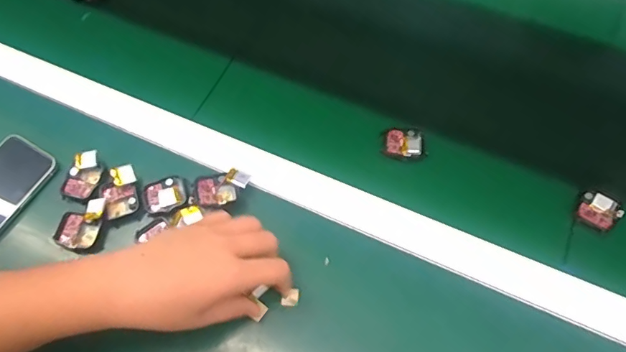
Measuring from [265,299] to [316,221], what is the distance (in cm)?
9.0

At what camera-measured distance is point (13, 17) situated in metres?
0.596

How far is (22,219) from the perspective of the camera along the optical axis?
0.472 metres

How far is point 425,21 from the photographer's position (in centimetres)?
68.6

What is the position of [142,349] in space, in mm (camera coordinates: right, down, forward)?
(-152, 155, 408)

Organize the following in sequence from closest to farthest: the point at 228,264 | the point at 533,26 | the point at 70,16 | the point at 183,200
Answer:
the point at 228,264 < the point at 183,200 < the point at 70,16 < the point at 533,26

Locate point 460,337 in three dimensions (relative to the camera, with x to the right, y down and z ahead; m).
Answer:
(0.130, 0.142, 0.416)

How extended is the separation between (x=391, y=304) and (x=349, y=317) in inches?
1.61

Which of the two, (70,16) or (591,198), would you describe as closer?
(591,198)

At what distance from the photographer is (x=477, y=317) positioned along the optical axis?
41.9 cm

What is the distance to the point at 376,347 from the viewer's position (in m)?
0.416

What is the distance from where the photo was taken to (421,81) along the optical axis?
728 millimetres

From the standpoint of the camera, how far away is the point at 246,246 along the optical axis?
37.0 centimetres

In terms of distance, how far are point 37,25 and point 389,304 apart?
22.44 inches

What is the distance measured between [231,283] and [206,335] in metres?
0.093

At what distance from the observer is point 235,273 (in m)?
0.358

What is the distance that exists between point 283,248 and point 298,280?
0.034 metres

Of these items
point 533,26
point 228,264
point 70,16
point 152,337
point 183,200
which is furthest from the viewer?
point 533,26

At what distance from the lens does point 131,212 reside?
18.36 inches

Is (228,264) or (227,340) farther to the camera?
(227,340)

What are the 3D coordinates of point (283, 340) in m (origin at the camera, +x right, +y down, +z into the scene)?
(-0.027, 0.149, 0.418)

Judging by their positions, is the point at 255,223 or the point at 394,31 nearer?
the point at 255,223

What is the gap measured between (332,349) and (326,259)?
0.080m
